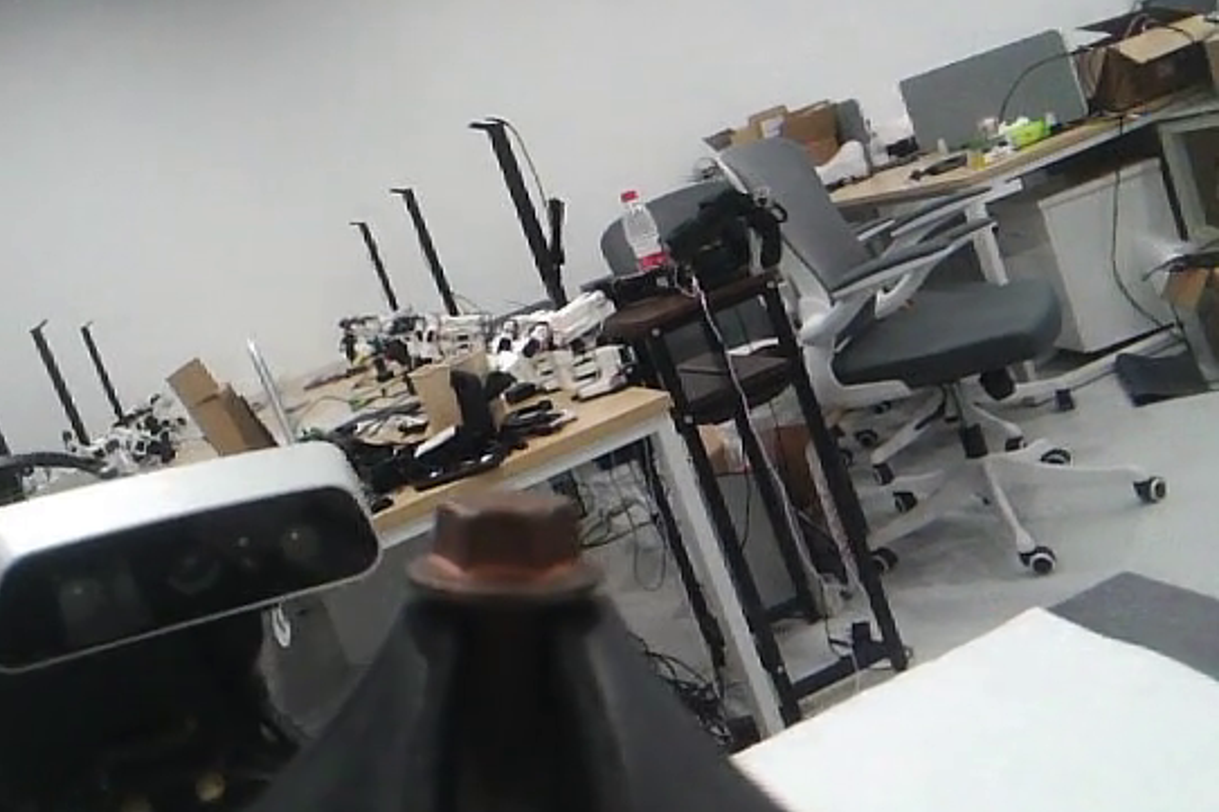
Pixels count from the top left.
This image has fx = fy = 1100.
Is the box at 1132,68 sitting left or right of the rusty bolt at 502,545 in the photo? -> Right
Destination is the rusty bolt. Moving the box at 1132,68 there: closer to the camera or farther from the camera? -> Closer
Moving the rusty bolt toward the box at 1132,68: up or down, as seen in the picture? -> Up
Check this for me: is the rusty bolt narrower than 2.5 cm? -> Yep
